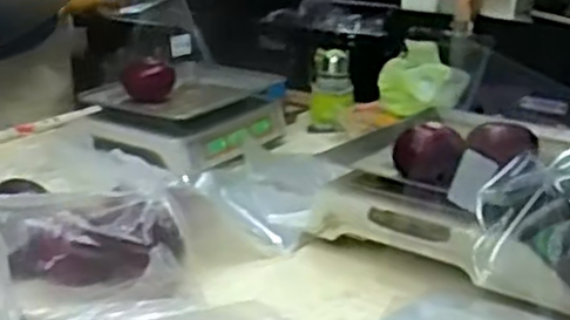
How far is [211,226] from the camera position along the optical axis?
101.2 cm

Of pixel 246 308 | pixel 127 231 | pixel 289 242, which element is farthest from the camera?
pixel 289 242

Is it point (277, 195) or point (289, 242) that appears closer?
point (289, 242)

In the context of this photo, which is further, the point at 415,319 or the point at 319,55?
the point at 319,55

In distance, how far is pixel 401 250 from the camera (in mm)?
1017

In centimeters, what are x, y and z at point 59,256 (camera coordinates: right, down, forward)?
(-23.3, 9.9, 81.9)

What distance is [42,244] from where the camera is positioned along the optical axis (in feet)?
2.668

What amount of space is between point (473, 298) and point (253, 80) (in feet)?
2.300

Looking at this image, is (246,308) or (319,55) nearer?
(246,308)

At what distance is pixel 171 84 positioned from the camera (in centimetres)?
137.0

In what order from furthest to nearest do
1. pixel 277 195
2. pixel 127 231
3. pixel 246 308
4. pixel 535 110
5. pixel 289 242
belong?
1. pixel 535 110
2. pixel 277 195
3. pixel 289 242
4. pixel 127 231
5. pixel 246 308

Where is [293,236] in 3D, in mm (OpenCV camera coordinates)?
(11, 101, 1079)

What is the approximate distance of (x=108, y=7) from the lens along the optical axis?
1.534 m

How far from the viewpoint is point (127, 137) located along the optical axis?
4.170 feet

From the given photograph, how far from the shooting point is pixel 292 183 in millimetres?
1239

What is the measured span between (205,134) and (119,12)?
386mm

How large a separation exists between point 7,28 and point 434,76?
0.746 metres

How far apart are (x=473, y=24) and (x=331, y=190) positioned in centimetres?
55.5

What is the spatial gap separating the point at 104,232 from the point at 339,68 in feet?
2.526

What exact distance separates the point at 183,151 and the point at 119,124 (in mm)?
122

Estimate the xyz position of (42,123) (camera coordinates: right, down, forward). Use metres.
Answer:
(-0.458, -0.071, 1.510)

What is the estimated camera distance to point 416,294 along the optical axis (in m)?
0.990

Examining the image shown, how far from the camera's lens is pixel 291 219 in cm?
110.6
